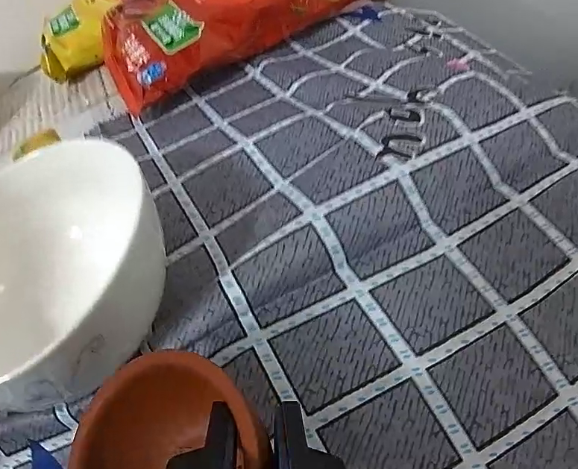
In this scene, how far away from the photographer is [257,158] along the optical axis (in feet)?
0.765

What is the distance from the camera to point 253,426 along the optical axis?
3.85 inches

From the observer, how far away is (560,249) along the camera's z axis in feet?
0.544

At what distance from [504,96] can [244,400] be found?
0.201 meters

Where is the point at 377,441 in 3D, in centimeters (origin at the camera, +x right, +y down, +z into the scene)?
(3.0, 6.6, 13.6)

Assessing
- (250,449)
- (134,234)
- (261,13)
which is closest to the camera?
(250,449)

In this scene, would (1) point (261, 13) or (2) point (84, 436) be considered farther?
(1) point (261, 13)

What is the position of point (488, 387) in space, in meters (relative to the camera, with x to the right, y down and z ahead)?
(0.069, 0.050, 0.140)

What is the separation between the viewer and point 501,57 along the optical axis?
324 mm

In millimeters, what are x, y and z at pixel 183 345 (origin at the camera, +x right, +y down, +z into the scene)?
(-40, 42, 166)

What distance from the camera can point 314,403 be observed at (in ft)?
0.487

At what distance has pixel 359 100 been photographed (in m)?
0.247

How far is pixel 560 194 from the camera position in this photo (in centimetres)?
18.1

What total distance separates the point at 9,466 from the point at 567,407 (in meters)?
0.223

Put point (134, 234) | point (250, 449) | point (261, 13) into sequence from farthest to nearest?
point (261, 13)
point (134, 234)
point (250, 449)

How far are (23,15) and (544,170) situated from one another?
0.510 metres

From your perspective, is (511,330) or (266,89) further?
(266,89)

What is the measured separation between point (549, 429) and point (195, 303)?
0.456 feet

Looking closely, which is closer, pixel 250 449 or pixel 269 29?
pixel 250 449

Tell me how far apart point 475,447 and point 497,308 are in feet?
0.174

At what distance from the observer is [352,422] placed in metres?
0.142

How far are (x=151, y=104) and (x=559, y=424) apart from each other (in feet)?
0.896

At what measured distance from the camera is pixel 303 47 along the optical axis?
1.033 feet
